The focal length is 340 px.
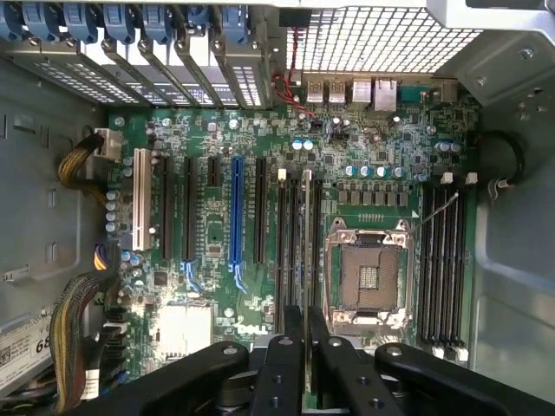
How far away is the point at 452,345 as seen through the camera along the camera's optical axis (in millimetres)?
287

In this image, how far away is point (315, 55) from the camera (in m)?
0.227

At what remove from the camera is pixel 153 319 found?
11.94 inches

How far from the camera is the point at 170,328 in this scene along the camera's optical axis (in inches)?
11.77

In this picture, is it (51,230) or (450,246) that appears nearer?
(51,230)

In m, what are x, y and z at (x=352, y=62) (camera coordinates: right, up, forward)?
(0.053, 0.105, 0.239)

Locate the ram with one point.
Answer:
(305, 235)

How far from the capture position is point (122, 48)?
19.0cm

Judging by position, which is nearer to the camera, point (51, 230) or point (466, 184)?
point (51, 230)

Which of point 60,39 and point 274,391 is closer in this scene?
point 274,391

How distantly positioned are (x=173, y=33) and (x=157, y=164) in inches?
5.13

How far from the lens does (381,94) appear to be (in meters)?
0.264

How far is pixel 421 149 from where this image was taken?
11.57 inches

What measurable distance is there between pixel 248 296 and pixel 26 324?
16.0cm

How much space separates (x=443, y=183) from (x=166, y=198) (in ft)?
0.765

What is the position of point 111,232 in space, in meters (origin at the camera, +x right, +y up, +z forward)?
(-0.145, -0.018, 0.297)

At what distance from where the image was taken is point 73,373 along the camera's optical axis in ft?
0.746

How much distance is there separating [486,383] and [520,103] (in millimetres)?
219
